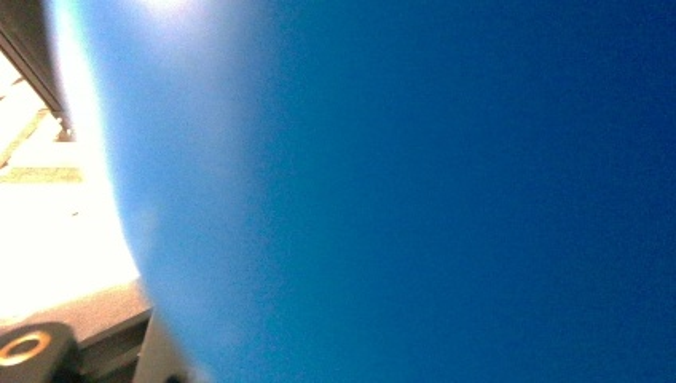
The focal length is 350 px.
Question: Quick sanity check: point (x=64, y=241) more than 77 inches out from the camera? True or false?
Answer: false

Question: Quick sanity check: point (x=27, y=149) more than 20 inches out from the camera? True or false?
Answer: true

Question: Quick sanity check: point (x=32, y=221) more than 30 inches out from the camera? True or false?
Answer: true

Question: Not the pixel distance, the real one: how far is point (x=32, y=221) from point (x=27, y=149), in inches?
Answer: 17.0

